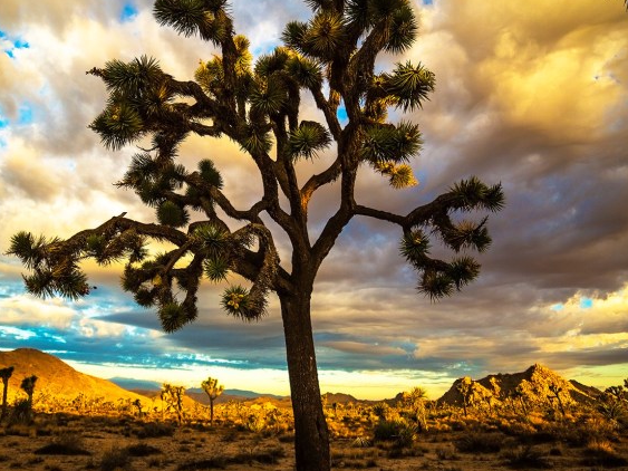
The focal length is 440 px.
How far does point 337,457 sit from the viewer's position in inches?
617

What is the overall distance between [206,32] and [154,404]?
63483 millimetres

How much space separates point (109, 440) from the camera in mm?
19875

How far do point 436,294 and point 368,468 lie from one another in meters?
8.02

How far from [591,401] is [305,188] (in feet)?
187

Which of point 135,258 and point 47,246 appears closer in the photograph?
point 47,246

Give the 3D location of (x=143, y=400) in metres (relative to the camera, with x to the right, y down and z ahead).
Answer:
(-30.12, 28.70, 74.27)

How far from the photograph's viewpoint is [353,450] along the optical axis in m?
17.5

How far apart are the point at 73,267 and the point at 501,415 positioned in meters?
33.3

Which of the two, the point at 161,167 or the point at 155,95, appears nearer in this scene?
the point at 155,95

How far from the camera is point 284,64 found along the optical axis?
26.0 ft

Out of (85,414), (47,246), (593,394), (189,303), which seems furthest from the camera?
(593,394)

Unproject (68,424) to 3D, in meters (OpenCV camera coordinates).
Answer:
(-15.04, 11.50, 25.44)

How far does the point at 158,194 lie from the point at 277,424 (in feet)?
79.9

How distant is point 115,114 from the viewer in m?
7.36

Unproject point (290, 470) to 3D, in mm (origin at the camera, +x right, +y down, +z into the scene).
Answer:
(-775, 7174, 13392)

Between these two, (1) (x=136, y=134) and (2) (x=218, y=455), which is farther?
(2) (x=218, y=455)

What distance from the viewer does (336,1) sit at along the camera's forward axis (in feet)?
27.0

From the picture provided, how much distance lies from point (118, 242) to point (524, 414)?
106 feet

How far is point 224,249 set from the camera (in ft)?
22.5

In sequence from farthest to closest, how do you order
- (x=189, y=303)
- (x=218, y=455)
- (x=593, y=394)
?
(x=593, y=394)
(x=218, y=455)
(x=189, y=303)

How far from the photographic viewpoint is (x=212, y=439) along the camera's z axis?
72.7ft

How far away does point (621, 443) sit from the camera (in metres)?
16.9
